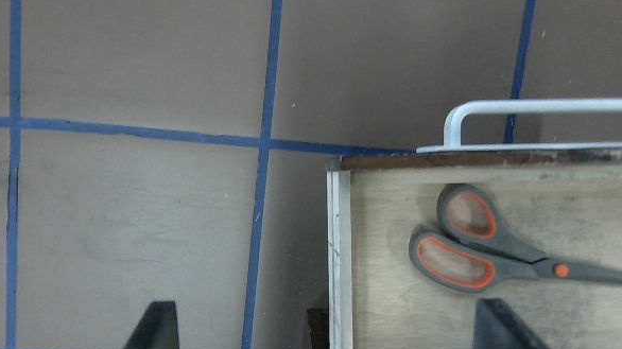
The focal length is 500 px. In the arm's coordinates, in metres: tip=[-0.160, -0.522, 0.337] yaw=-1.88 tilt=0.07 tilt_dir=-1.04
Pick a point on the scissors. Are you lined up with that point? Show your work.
Scissors: at (479, 254)
Spot straight below the gripper: (293, 171)
Error right in the picture ≈ 0.135 m
Error up in the picture ≈ -0.049 m
Picture right, in the arm's axes = (cos(yaw), sin(yaw)) = (cos(-1.88), sin(-1.88)) = (-0.304, -0.953)
Picture up, in the arm's axes = (-sin(yaw), cos(yaw)) = (0.953, -0.304)
Move = error right × picture right + error up × picture up = 0.135 × (-0.304, -0.953) + (-0.049) × (0.953, -0.304) = (-0.088, -0.114) m
Goal = tip + move = (-0.160, -0.522) + (-0.088, -0.114) = (-0.248, -0.636) m
Distance to move = √((-0.088)² + (-0.114)²) = 0.144 m
Lined up (within 0.02 m)? 0.144 ≥ 0.02, so no
